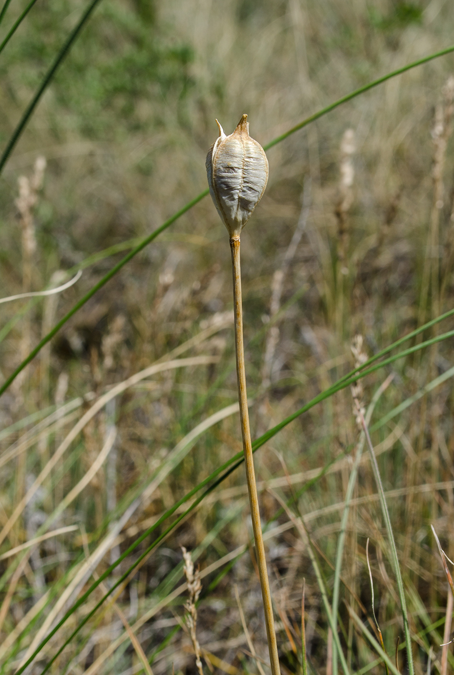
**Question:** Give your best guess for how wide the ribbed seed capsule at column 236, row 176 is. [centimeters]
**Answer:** 1.8cm

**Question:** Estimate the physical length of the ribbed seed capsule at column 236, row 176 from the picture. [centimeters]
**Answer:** 3.6cm

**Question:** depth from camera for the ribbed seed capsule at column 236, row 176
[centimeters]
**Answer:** 19.0cm

